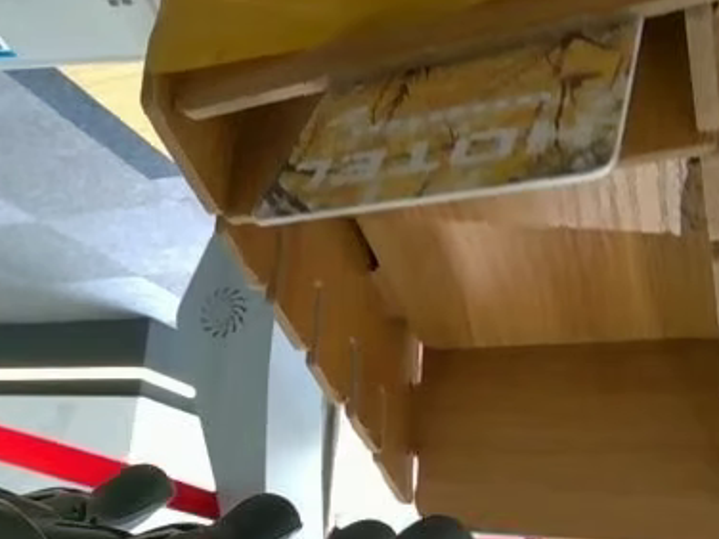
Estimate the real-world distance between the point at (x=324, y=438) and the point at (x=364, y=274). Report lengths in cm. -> 127.3 cm.
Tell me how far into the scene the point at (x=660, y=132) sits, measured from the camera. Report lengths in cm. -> 14.9 cm.
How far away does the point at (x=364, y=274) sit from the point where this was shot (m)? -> 0.260 m.
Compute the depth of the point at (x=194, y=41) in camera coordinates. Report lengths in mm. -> 165 mm.
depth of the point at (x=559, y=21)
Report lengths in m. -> 0.135 m.
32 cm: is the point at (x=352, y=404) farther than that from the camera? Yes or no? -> No.
